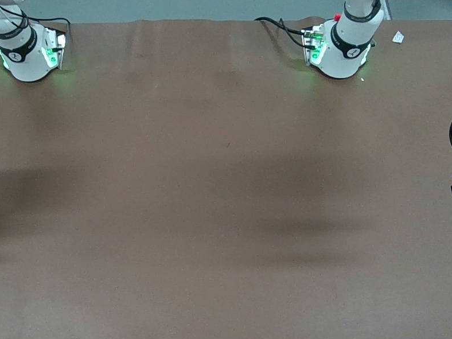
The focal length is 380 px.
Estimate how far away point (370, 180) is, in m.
1.14
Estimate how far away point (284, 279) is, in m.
1.04
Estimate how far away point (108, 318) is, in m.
1.02
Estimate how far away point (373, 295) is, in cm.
102.7
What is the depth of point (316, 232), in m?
1.09
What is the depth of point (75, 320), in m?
1.02
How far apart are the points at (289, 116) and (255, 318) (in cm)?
64.3
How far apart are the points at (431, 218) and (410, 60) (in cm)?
57.2
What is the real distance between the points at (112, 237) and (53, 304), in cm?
24.0
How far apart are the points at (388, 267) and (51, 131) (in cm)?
109.6
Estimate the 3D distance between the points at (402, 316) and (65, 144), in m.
1.10
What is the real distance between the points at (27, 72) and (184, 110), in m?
0.53
